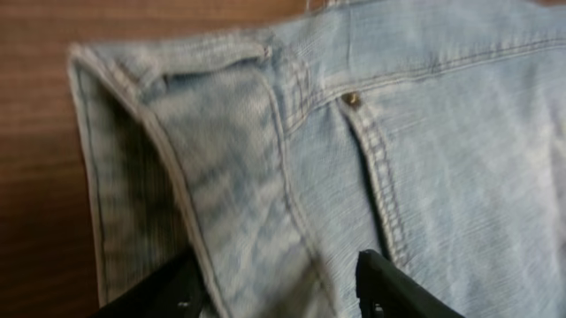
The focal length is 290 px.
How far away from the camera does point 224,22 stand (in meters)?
0.13

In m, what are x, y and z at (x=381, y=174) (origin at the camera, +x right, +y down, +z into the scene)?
(0.053, 0.008, 0.157)

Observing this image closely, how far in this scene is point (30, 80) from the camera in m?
0.10

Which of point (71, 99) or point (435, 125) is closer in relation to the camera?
point (71, 99)

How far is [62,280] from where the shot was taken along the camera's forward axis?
9.4cm

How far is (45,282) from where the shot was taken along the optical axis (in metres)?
0.09

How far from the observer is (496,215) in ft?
0.62

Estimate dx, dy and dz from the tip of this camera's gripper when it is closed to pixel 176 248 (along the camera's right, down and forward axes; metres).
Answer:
(-0.040, 0.000, 0.013)

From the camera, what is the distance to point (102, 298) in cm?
9.7

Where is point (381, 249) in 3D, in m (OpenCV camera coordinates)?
(0.050, 0.047, 0.148)

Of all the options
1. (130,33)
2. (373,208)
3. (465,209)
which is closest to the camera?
(130,33)

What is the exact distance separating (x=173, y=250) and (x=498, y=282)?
0.19m

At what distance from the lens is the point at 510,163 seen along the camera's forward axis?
20.5cm

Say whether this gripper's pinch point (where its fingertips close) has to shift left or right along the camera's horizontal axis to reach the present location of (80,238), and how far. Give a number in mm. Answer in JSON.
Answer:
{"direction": "left", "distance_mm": 68}

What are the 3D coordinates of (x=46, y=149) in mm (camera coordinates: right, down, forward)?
(-81, -3, 97)

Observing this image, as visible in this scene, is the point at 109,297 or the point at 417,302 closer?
the point at 417,302

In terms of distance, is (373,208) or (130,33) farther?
(373,208)

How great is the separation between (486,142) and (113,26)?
0.23 meters

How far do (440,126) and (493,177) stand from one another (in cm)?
5.6

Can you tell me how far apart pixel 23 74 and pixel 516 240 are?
280mm

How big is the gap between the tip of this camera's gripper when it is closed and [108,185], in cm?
6.7

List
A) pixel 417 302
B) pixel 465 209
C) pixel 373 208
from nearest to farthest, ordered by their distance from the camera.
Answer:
1. pixel 417 302
2. pixel 373 208
3. pixel 465 209

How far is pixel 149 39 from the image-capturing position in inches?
4.54

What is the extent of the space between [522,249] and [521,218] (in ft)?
0.07

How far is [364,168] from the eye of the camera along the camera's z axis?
6.07 inches

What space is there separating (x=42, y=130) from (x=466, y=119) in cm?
23.1

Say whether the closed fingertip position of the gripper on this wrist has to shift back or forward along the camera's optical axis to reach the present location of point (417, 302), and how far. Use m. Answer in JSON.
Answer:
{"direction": "back", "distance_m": 0.035}
